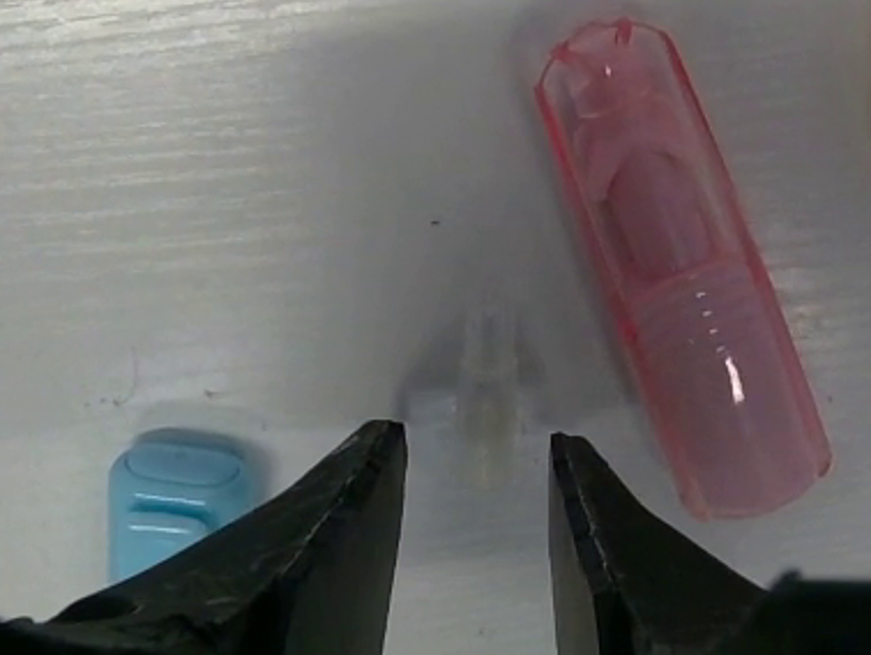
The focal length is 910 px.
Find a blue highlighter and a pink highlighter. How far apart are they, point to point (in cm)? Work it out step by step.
Blue highlighter: pixel (176, 487), depth ≈ 14.6 cm
Pink highlighter: pixel (687, 291), depth ≈ 13.5 cm
Gap in the image plane ≈ 8.6 cm
Depth gap = 14.6 − 13.5 = 1.1 cm
Distance = √(gap in the image plane² + depth gap²) = √(8.6² + 1.1²) = 8.7 cm
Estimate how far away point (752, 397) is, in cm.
14.3
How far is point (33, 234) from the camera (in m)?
0.138
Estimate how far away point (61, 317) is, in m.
0.144
